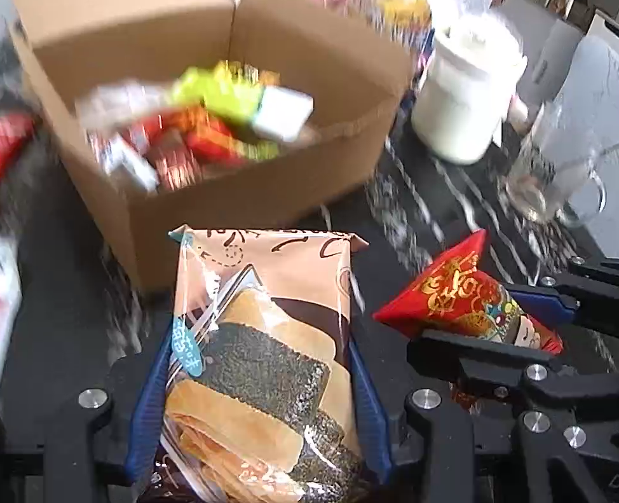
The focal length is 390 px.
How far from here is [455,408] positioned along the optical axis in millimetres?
79

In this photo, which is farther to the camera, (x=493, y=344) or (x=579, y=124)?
(x=579, y=124)

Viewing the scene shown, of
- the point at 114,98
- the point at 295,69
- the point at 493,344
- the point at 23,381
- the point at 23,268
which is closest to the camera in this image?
the point at 493,344

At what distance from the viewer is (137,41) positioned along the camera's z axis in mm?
319

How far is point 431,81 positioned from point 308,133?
0.466 ft

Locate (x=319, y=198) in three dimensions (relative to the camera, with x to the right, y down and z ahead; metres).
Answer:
(0.008, -0.041, 0.302)

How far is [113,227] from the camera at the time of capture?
206mm

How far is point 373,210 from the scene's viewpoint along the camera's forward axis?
0.329 metres

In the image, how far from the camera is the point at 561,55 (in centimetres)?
154.2

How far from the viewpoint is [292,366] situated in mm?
104

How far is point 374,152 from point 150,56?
0.815 feet

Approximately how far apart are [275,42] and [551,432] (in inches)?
15.76

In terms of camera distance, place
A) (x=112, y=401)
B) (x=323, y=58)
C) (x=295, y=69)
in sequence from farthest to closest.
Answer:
1. (x=295, y=69)
2. (x=323, y=58)
3. (x=112, y=401)

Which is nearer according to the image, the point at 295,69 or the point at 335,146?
the point at 335,146

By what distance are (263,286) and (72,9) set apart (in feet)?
1.201

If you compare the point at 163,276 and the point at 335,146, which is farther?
the point at 335,146

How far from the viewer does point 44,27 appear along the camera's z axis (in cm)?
25.3

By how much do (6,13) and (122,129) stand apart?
1.614 ft

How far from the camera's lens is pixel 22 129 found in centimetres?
28.3

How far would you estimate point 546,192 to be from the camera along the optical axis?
35.0cm

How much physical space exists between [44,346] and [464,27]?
1.409ft

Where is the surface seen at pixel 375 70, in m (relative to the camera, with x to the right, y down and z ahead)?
(0.060, -0.150, 0.302)

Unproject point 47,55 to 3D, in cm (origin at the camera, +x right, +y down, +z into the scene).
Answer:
(-22.9, -17.4, 25.7)
